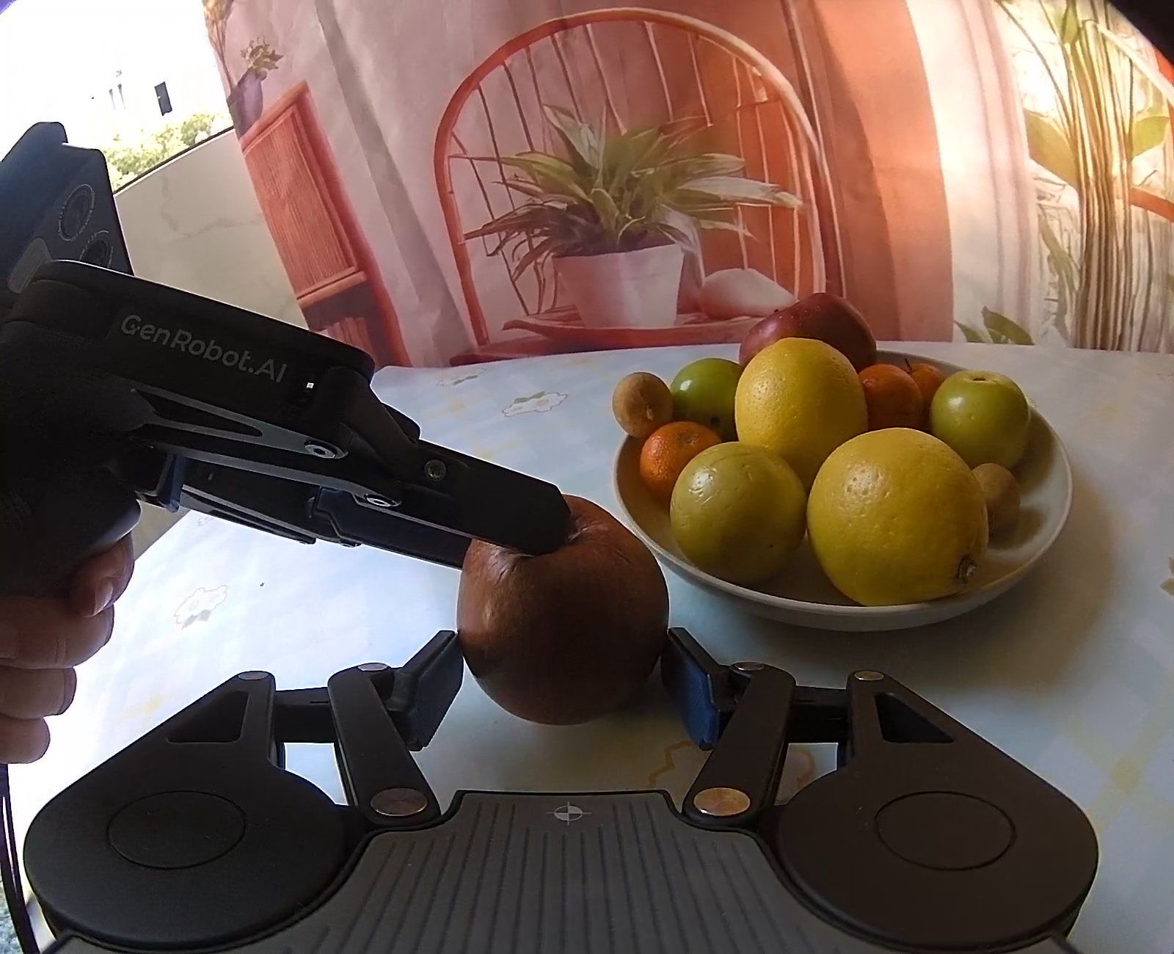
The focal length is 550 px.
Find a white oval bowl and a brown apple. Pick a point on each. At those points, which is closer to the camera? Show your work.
White oval bowl: pixel (771, 599), depth ≈ 14.2 cm
Brown apple: pixel (566, 632), depth ≈ 11.7 cm
Depths: 11.7 < 14.2
Closer: brown apple
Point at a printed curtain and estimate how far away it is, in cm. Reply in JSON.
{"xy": [624, 184], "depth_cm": 44.4}
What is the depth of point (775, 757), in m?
0.066
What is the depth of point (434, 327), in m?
0.653
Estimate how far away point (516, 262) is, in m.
0.554
